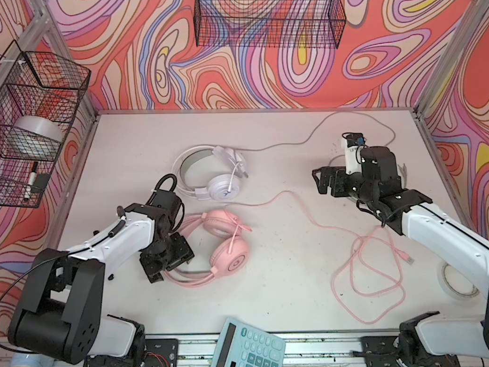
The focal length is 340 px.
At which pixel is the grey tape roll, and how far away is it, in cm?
(42, 138), 71.5 cm
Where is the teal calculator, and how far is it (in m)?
(245, 356), 0.727 m
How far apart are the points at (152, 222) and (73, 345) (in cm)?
23.8
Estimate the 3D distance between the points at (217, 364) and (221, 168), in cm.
52.7
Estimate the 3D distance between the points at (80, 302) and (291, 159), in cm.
78.9
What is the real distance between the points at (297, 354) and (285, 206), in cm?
36.9
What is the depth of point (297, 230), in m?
0.943
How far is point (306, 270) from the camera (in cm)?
87.5
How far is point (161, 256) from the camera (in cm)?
74.8
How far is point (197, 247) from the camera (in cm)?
91.2
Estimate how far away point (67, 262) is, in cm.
47.4
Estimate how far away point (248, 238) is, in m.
0.931
